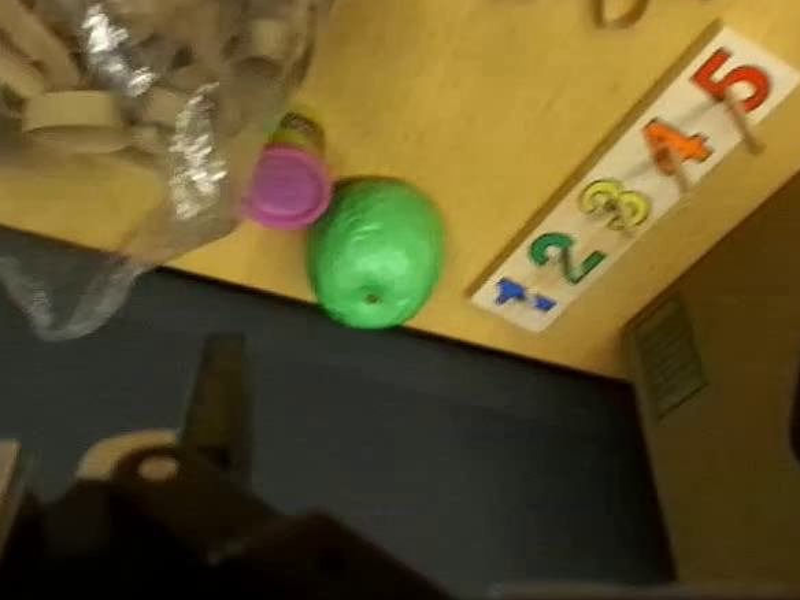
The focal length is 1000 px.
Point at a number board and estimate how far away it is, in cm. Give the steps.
Pixel: (640, 181)
Opposite edges: (515, 325), (768, 51)
Apparent size = √((768 − 515)² + (325 − 51)²) = 373 px
Real size ≈ 21.4 cm
Depth = focal length × real size / apparent size = 1000 × 21.4 / 373 = 57.4 cm
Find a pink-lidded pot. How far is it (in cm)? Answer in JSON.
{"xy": [286, 186], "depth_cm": 51.1}
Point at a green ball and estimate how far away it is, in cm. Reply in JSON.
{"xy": [374, 254], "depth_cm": 52.1}
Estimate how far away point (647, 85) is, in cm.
51.6
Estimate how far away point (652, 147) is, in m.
0.525
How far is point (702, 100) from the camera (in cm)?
50.6
